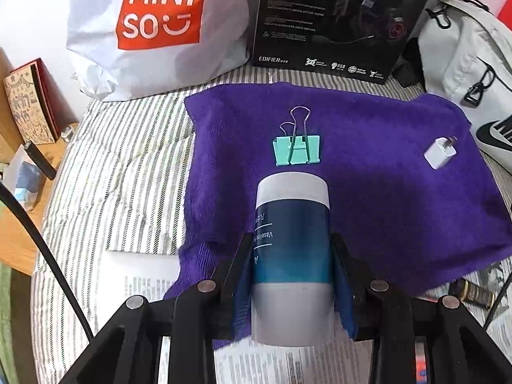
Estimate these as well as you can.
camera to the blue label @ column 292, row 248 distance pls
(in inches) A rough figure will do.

about 4in

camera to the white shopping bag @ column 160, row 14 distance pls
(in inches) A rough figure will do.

about 6in

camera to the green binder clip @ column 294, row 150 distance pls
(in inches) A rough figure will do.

about 9in

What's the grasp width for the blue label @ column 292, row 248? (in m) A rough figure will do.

about 0.03m

